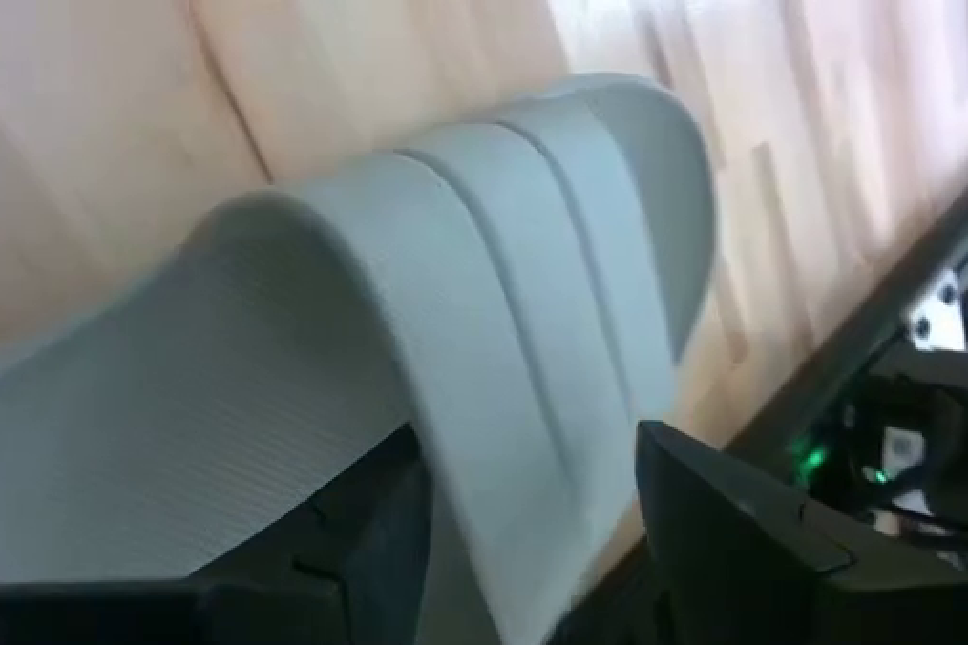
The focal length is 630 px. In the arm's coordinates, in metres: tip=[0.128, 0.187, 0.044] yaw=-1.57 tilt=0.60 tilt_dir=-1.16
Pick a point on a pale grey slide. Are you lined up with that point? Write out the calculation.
Pale grey slide: at (453, 289)
Spot straight below the gripper: (541, 440)
Error right in the image ≈ -0.019 m
Error up in the image ≈ 0.028 m
Image right, in the arm's axes = (cos(yaw), sin(yaw)) = (cos(-1.57), sin(-1.57)) = (0.001, -1.000)
Image up, in the arm's axes = (-sin(yaw), cos(yaw)) = (1.000, 0.001)
Move = error right × image right + error up × image up = -0.019 × (0.001, -1.000) + 0.028 × (1.000, 0.001) = (0.028, 0.019) m
Goal = tip + move = (0.128, 0.187) + (0.028, 0.019) = (0.156, 0.206) m
Length of the move = √(0.028² + 0.019²) = 0.034 m
Lined up (within 0.02 m)? 0.034 ≥ 0.02, so no
